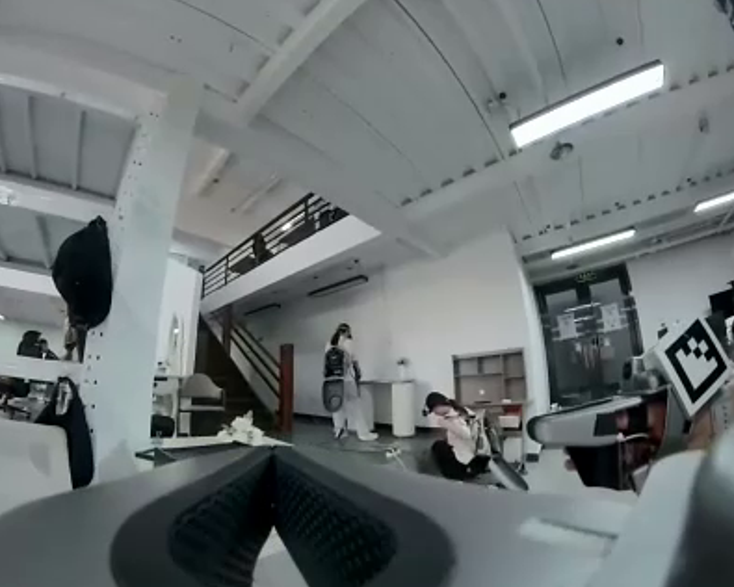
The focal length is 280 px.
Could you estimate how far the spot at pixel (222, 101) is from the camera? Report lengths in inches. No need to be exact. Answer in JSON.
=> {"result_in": 61}
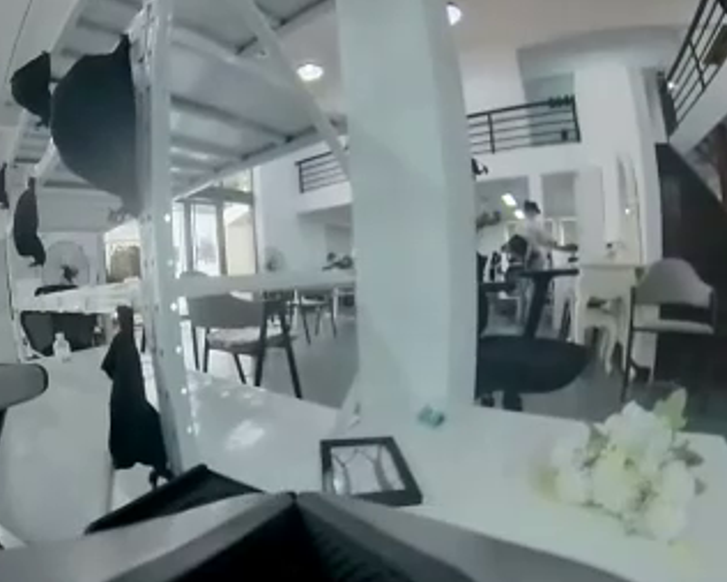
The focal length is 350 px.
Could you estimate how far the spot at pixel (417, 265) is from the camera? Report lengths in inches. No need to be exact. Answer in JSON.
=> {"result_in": 28}
